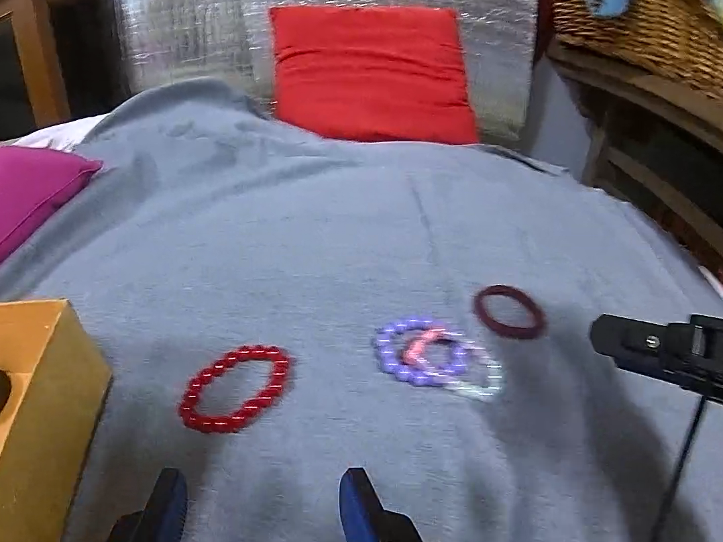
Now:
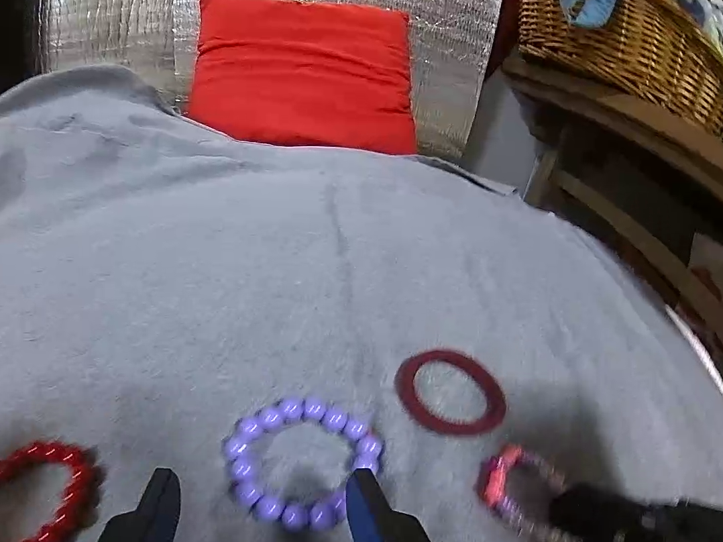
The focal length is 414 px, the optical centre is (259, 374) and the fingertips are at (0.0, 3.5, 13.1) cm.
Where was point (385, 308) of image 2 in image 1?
[463, 263]
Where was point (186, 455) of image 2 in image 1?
[348, 348]
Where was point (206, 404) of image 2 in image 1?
[352, 320]
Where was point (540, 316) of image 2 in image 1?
[577, 268]
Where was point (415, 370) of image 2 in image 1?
[485, 300]
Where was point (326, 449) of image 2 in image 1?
[437, 343]
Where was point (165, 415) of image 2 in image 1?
[328, 327]
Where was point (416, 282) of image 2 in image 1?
[482, 246]
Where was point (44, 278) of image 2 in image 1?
[208, 250]
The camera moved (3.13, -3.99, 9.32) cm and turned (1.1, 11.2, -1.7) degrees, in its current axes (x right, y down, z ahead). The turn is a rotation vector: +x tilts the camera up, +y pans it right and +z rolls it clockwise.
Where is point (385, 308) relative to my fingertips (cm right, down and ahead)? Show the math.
In image 1: (463, 263)
Lens distortion: too large to triangulate
Estimated depth ≈ 22.1 cm
Right of the camera ≈ 7.0 cm
Down from the camera ≈ -3.7 cm
From the fingertips = (right, down, depth) − fingertips = (7.0, -3.7, 22.1) − (0.0, 3.5, 13.1) = (7.0, -7.2, 9.0) cm
Is that point where the fingertips would close? no
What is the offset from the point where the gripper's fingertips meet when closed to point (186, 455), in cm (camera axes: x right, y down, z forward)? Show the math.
In image 1: (348, 348)
Lens distortion: small
With the camera's turn undone = (348, 348) rotated by (-1.1, -11.2, 1.7) degrees = (266, 358)
Disparity in y = 358 − 455 = -97 px
Pixels from centre = 358 − 374 = -16 px
Depth = (focal length × move down − pixels from centre × move ahead) / disparity = (414 × (-3.99) − (-16) × 9.32) / (-97) = (-1651.86 − (-149.12)) / (-97) = -1502.74 / (-97) = 15.5 cm
Right of the camera = (x − centre x) × depth / focal length = (186 − 259) × 15.5 / 414 = -2.7 cm
Down from the camera = (y − centre y) × depth / focal length = (455 − 374) × 15.5 / 414 = 3.0 cm
From the fingertips = (right, down, depth) − fingertips = (-2.7, 3.0, 15.5) − (0.0, 3.5, 13.1) = (-2.7, -0.5, 2.4) cm
Is that point where the fingertips would close? no
